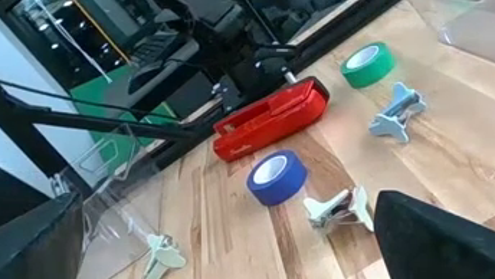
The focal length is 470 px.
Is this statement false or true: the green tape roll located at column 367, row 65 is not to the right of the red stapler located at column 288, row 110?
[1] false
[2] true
1
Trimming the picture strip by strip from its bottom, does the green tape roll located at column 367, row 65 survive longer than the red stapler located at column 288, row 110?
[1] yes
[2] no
1
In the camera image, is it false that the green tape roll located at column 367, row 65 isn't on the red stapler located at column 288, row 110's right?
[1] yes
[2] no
1
